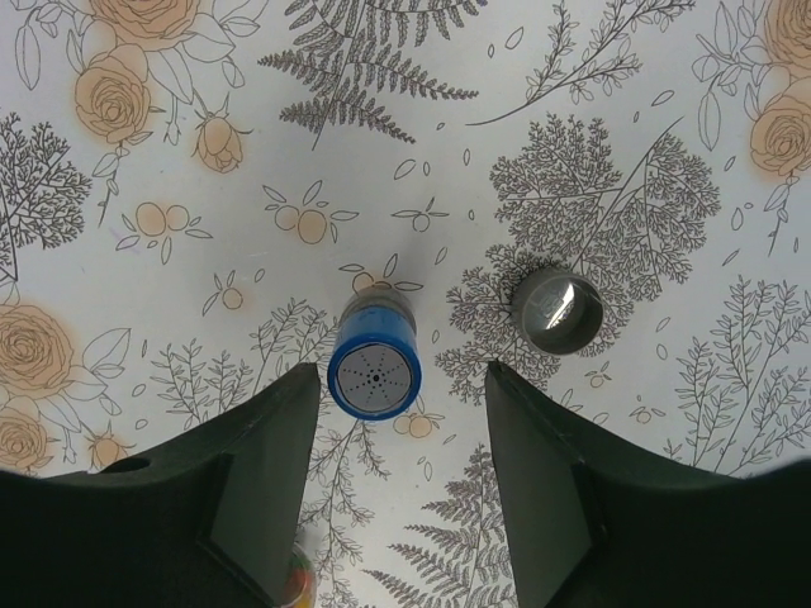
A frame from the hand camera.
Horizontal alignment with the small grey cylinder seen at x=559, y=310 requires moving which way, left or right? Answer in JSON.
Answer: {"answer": "right"}
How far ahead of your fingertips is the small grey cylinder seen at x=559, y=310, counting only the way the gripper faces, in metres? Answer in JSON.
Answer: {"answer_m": 0.046}
